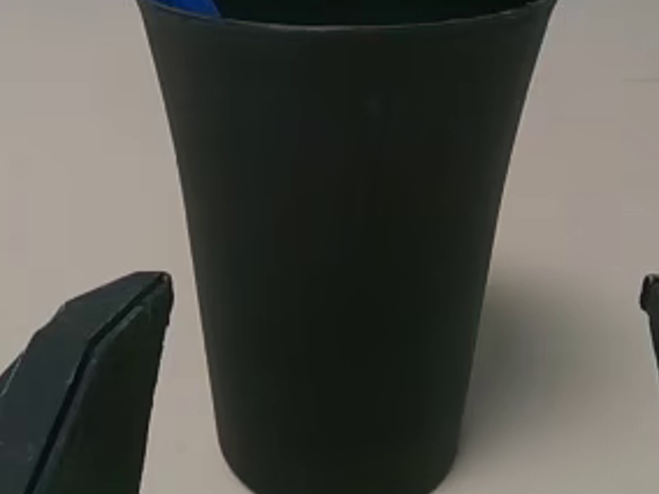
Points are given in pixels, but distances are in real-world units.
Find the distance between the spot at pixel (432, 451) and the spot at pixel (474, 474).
Approx. 1.8 centimeters.
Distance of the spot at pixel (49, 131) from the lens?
Approx. 40.8 centimeters.
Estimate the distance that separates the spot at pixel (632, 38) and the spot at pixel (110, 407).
Approx. 50.5 centimeters.
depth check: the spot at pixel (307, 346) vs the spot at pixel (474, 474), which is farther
The spot at pixel (474, 474).
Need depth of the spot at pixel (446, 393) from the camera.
Approx. 20.8 centimeters.
